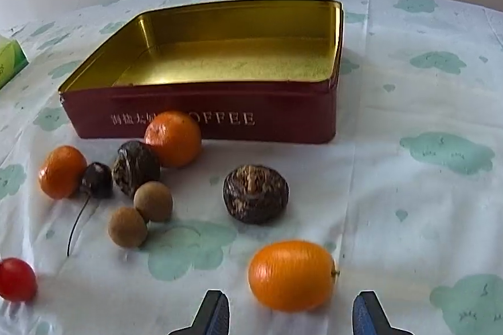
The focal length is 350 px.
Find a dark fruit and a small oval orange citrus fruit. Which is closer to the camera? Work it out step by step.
Dark fruit: at (255, 192), depth ≈ 19.7 cm
Small oval orange citrus fruit: at (293, 275), depth ≈ 15.5 cm
Comparison: 15.5 < 19.7
Closer to the camera: small oval orange citrus fruit
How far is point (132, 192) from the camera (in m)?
0.213
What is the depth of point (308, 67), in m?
0.318
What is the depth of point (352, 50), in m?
0.340
